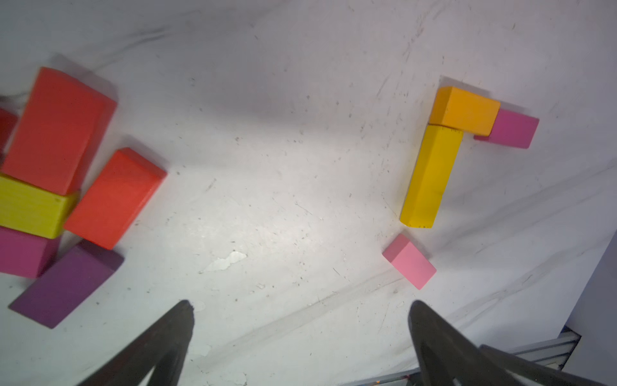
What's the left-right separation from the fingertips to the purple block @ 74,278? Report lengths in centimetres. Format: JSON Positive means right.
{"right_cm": -15.2}
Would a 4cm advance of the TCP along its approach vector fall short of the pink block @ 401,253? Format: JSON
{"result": true}
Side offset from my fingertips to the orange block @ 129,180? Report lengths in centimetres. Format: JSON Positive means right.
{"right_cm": -10.9}
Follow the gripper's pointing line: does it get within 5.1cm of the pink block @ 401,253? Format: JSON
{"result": false}
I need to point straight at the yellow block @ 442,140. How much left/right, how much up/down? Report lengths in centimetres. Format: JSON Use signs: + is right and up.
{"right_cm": 12.3, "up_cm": 3.9}
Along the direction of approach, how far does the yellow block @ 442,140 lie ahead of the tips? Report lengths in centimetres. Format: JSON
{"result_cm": 12.7}
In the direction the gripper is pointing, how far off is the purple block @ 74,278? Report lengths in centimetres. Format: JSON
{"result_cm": 4.1}
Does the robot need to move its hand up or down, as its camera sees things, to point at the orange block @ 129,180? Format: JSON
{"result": "up"}
